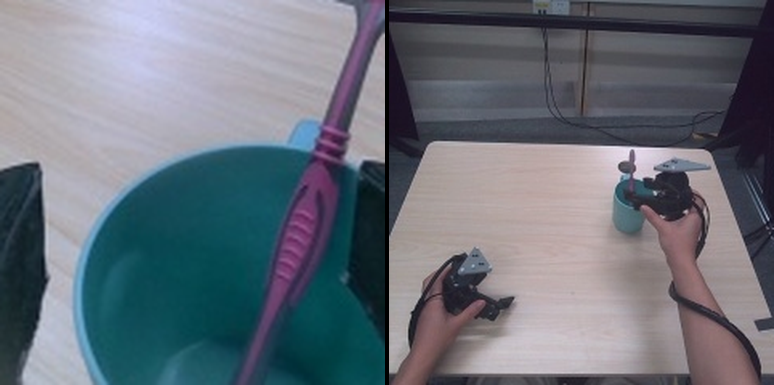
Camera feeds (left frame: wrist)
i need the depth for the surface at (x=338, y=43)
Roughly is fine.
363 mm
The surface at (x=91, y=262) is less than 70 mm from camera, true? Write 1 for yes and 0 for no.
0
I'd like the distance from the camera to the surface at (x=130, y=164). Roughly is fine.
298 mm
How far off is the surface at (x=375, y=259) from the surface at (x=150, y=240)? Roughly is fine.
85 mm
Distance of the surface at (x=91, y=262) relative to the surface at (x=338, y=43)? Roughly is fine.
264 mm
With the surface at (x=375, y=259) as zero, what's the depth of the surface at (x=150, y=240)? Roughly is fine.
75 mm
